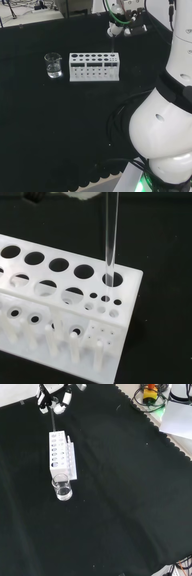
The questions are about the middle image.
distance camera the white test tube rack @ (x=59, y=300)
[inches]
9.2 in
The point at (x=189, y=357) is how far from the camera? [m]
0.296 m
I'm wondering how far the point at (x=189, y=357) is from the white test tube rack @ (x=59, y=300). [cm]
17.6 cm
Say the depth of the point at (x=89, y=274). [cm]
36.4 cm
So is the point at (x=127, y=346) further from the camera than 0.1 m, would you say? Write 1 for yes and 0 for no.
1
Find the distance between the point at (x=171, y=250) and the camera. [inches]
15.7 in
